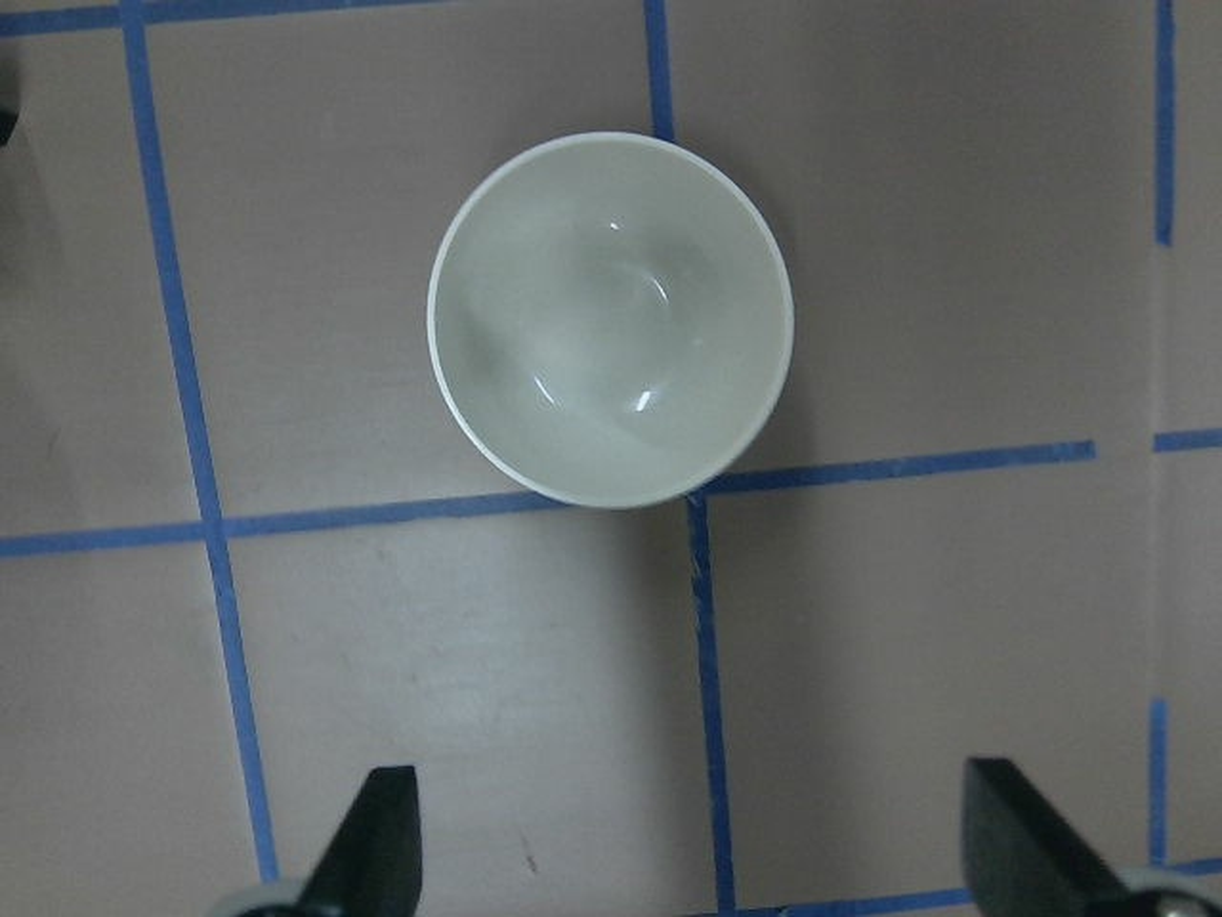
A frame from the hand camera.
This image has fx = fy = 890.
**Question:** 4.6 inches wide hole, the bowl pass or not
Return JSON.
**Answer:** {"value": false}

